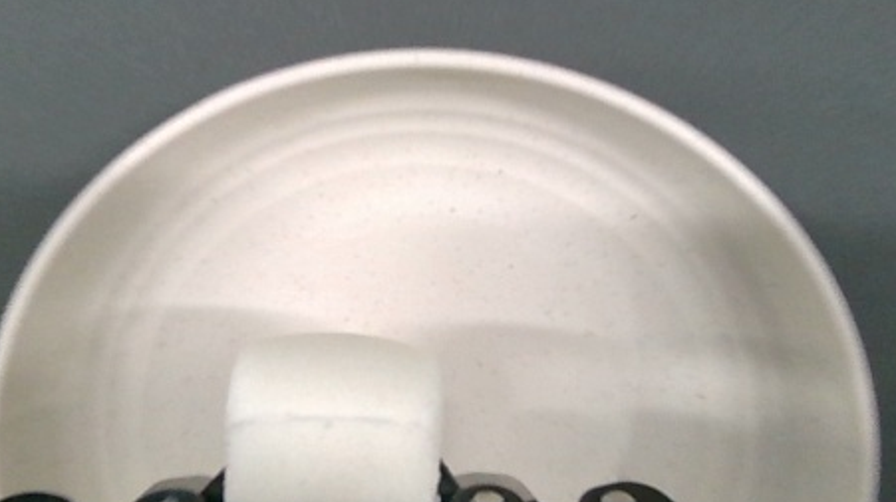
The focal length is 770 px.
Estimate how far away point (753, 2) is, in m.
0.173
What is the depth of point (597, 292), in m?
0.187
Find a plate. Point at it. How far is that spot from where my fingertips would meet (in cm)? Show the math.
Where the fingertips would meet: pixel (347, 477), depth ≈ 16.4 cm
Plate: pixel (630, 318), depth ≈ 18.7 cm
Ahead = object depth − fingertip depth = 18.7 − 16.4 = 2.3 cm
Right of the fingertips ≈ 6.8 cm
Down from the fingertips ≈ -3.0 cm
Total distance = √(ahead² + right² + down²) = √(2.3² + 6.8² + (-3.0)²) = 7.8 cm
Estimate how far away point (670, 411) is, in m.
0.191
